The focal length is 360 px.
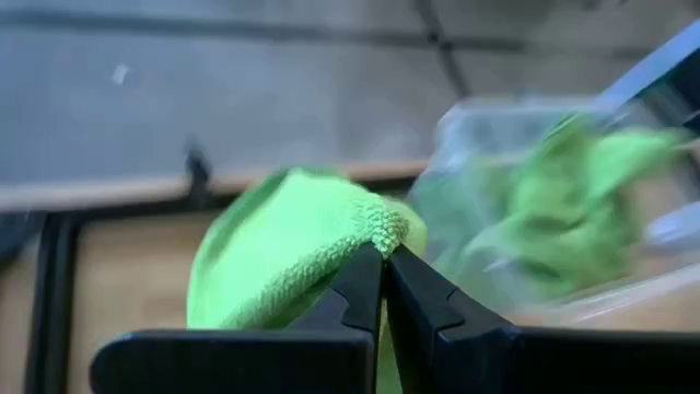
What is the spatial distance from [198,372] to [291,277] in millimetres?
73

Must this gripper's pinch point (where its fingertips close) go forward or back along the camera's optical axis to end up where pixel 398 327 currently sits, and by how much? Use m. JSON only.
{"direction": "back", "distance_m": 0.027}

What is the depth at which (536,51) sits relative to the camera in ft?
6.137

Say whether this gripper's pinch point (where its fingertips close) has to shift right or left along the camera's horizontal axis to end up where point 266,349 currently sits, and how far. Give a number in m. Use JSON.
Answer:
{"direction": "left", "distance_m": 0.018}

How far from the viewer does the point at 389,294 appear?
0.090 m

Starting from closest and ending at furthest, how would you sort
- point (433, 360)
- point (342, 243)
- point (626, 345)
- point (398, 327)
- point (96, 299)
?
point (626, 345), point (433, 360), point (398, 327), point (342, 243), point (96, 299)

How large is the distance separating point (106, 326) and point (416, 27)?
1.718 metres

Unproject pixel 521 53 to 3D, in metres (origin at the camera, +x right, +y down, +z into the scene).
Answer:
(0.879, -0.766, 1.834)

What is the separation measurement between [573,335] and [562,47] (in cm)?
240.0

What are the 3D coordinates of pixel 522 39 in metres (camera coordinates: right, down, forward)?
(0.912, -0.860, 1.888)

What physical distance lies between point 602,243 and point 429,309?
31.0cm

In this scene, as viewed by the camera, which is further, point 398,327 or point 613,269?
point 613,269

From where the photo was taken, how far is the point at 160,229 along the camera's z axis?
0.325 metres

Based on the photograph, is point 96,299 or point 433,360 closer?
point 433,360

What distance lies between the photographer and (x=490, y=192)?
1.069ft

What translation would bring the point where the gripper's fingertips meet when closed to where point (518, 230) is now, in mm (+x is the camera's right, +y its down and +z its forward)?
(130, 6, 187)

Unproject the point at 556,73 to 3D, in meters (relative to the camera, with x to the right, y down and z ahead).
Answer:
(1.063, -0.659, 1.834)

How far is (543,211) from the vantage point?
11.84 inches

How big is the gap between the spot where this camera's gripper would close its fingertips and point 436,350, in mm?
50

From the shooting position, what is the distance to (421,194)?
0.388 m

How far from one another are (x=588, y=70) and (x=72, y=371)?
94.03 inches

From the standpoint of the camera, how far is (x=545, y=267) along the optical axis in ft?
0.935

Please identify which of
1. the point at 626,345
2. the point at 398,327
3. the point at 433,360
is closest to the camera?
the point at 626,345

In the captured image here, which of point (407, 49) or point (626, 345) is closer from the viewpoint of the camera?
point (626, 345)

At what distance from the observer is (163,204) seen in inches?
13.09

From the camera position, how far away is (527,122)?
35.9 centimetres

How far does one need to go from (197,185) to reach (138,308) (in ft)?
0.394
